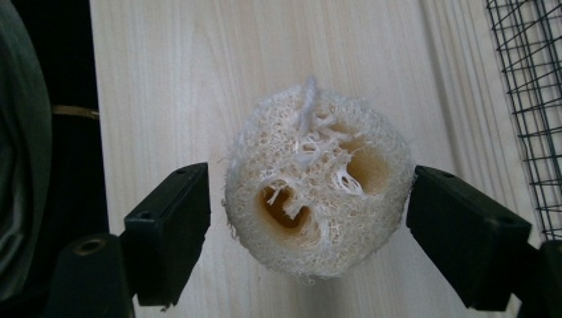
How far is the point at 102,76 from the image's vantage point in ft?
0.600

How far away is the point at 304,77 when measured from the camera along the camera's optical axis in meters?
0.175

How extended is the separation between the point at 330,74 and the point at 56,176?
0.884 feet

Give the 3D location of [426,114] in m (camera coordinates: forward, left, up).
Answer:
(0.169, -0.085, 0.026)

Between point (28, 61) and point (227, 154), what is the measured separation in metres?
0.256

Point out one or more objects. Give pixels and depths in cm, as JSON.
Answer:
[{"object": "sponge", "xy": [314, 186], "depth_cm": 8.9}]

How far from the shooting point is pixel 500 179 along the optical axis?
6.38 inches

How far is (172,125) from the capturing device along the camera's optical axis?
177mm

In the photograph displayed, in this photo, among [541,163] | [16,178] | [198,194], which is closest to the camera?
[198,194]

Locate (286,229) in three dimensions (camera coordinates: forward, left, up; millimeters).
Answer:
(93, -2, -23)

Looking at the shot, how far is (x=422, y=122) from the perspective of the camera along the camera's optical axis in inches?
6.62

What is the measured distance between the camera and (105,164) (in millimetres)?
176

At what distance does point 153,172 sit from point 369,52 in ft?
0.493

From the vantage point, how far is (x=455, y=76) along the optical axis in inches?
6.68

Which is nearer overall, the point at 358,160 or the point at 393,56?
the point at 358,160

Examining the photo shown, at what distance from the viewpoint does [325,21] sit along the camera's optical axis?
17.8cm

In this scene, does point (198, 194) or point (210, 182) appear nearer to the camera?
point (198, 194)

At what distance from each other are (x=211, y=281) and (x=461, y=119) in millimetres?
173
